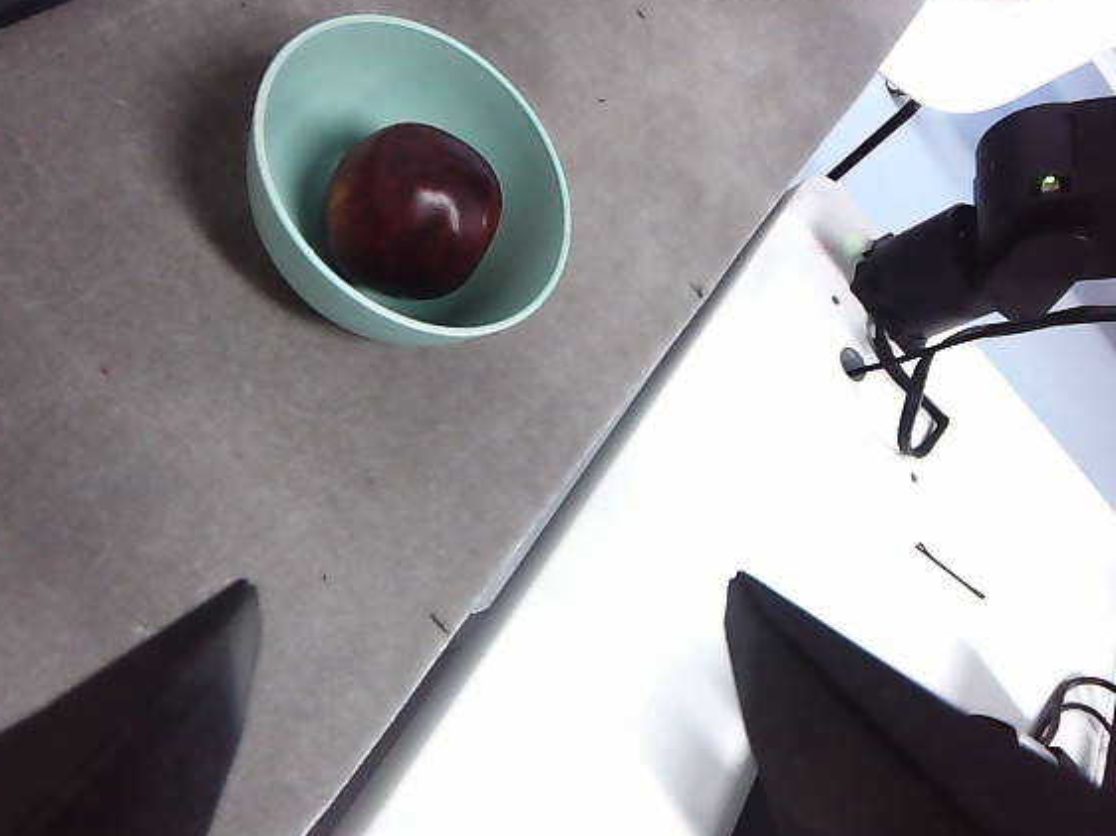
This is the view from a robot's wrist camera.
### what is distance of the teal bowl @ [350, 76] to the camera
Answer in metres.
0.330 metres

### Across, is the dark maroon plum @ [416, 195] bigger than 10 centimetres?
no

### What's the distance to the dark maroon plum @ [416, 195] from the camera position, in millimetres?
301 millimetres

